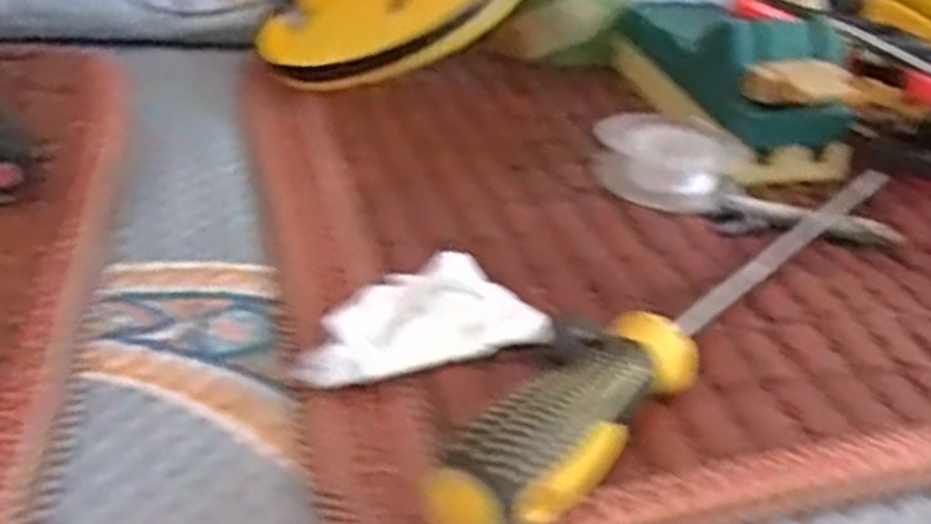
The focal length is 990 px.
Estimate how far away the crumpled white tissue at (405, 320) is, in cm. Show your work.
Edges: (291, 375), (548, 315)
Actual size ≈ 8.9 cm
Size in pixels = √((548 - 291)² + (375 - 315)²) = 264 px
Distance from the camera = focal length · actual size / size in pixels = 990 · 8.9 / 264 = 33.4 cm
